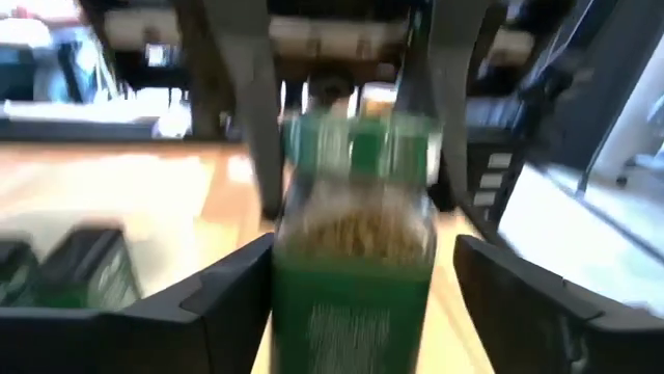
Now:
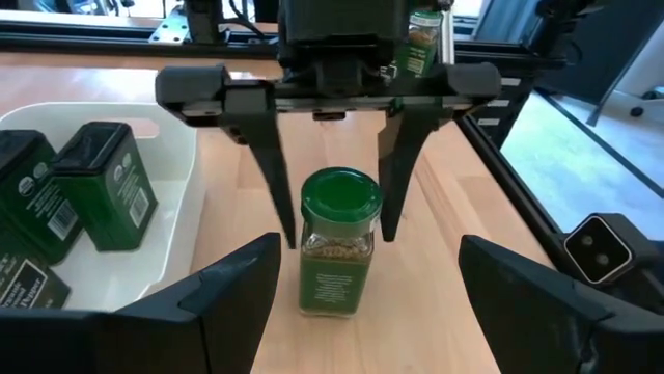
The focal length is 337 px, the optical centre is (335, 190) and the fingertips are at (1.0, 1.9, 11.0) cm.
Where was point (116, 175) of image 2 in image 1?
[101, 282]
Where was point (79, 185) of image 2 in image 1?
[59, 294]
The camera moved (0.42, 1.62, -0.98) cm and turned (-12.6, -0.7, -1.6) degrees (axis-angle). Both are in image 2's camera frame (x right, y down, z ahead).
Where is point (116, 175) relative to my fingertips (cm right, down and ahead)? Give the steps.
Same point in image 1: (101, 282)
Lens distortion: small, but there's too little parallax to triangulate reliably
Estimated depth ≈ 23.2 cm
Right of the camera = (x − centre x) × depth ÷ focal length = (116 − 335) × 23.2 ÷ 337 = -15.1 cm
Down from the camera = (y − centre y) × depth ÷ focal length = (175 − 190) × 23.2 ÷ 337 = -1.0 cm
Offset = (right, down, depth) − fingertips = (-15.1, -1.0, 23.2) − (1.0, 1.9, 11.0) = (-16.1, -2.9, 12.2) cm
Would the fingertips close on that exact spot? no
